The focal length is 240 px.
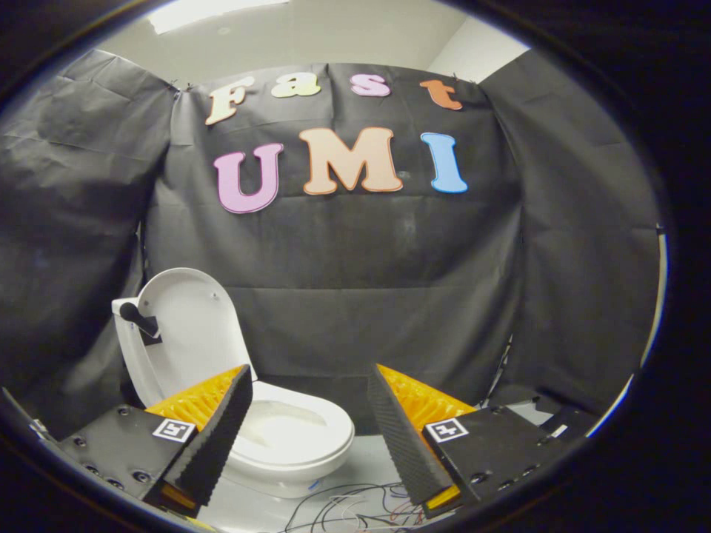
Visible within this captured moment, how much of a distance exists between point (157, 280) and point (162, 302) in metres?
0.06

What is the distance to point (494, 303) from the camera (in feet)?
2.85

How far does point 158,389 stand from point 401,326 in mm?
795

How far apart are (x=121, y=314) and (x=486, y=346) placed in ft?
3.97

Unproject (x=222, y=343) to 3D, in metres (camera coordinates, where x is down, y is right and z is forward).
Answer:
(0.263, -0.384, 0.603)

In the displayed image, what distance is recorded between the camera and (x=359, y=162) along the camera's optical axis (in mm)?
816

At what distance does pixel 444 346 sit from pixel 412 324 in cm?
17.2

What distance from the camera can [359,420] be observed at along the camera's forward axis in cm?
83.9

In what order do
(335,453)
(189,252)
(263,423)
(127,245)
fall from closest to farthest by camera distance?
(335,453)
(263,423)
(127,245)
(189,252)

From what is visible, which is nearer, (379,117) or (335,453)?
(335,453)

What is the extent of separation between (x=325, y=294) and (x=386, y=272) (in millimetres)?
231

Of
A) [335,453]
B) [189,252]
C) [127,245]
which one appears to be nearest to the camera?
[335,453]

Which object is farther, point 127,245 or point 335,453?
point 127,245

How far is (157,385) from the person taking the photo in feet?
1.11

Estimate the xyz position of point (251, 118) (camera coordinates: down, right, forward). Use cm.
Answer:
(-74.5, -40.7, 78.6)

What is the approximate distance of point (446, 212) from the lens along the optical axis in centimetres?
85.8

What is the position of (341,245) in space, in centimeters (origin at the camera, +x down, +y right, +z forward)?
(-8.4, -4.6, 84.1)

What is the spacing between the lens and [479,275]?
34.55 inches

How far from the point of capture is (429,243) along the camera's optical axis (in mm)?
856

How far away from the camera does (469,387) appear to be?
0.88m

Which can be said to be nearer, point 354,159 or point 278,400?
point 278,400

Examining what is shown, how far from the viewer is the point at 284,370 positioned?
32.65 inches

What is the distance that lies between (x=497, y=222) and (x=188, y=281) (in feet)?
3.69
